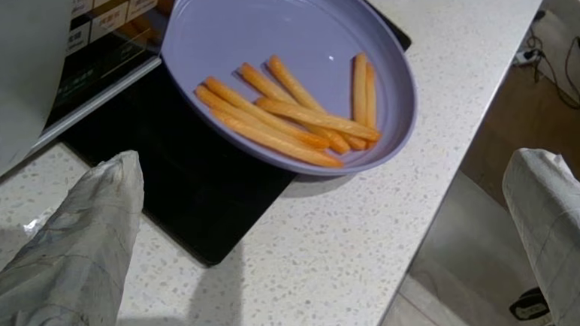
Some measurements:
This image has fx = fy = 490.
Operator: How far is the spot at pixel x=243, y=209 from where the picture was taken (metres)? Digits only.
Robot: 0.292
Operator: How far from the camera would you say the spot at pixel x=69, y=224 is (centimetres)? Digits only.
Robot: 9.3
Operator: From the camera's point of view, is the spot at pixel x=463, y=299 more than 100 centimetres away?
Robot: yes
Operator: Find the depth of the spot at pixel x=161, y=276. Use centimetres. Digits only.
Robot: 25.4
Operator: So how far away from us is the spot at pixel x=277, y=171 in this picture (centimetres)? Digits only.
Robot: 31.6
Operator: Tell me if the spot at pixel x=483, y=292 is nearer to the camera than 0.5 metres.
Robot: no
